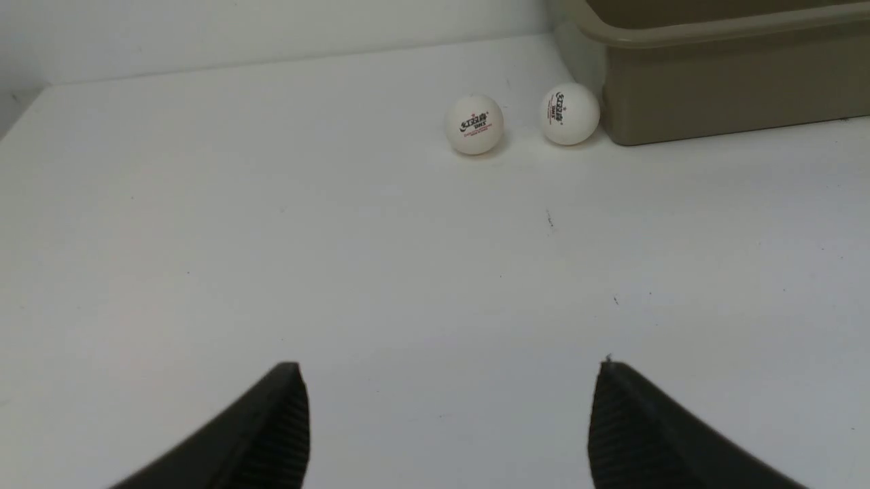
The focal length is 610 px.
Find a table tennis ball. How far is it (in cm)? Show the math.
Location: (472, 119)
Endpoints: (444, 124), (503, 124)
Size in pixels = 503 − 444 = 59 px
True size ≈ 4.0 cm
Distance = focal length × true size / size in pixels = 610 × 4.0 / 59 = 41.4 cm
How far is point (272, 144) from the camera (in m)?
0.453
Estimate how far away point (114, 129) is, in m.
0.481
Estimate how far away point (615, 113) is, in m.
0.406
